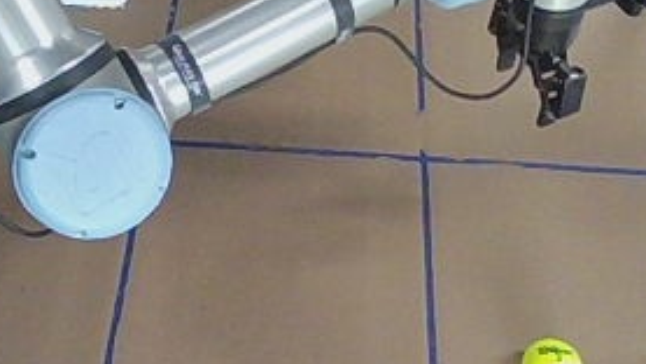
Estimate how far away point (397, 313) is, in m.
1.095
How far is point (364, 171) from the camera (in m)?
1.223
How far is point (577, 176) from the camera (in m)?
1.218
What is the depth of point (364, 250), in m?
1.147
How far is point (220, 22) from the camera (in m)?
0.815
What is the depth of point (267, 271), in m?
1.129
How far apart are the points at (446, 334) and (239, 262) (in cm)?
28.0
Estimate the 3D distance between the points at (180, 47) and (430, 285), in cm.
50.5
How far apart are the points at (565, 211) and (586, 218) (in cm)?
3.0
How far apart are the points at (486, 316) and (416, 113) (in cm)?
33.6
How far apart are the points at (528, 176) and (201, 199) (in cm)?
46.2
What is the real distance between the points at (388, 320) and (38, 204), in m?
0.589
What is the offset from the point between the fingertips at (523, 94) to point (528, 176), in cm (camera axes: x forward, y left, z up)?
20.8, -7.0, -9.6
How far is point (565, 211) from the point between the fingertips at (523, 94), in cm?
25.2
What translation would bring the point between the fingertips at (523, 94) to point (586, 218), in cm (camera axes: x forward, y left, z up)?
17.3, -13.9, -15.4
